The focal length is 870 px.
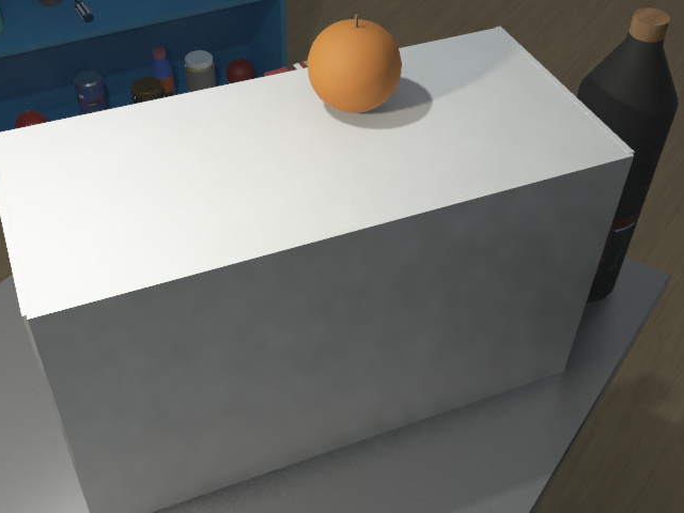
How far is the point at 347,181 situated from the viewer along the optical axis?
650 millimetres

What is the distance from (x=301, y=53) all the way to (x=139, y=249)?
1.913 m

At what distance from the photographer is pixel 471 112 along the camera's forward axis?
28.22 inches

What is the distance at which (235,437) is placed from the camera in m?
0.721

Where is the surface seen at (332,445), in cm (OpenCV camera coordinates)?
(-0.8, 17.0, 78.9)

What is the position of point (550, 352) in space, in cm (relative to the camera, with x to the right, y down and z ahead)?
(19.8, 9.1, 83.3)

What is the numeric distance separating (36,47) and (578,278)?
4.683 feet

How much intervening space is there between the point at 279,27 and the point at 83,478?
1.573 meters

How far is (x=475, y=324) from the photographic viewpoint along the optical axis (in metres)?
0.750

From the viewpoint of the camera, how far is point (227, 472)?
29.57 inches

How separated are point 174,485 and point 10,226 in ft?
0.869

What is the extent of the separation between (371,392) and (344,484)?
87mm

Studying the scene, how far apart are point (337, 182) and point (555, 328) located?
0.924 ft

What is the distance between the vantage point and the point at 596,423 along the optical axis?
5.138ft

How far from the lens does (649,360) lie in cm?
167.3

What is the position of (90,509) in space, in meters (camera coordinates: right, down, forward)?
(-0.206, 0.207, 0.713)

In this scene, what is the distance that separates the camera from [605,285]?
92.3cm

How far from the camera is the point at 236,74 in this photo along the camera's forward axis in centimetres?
222.4
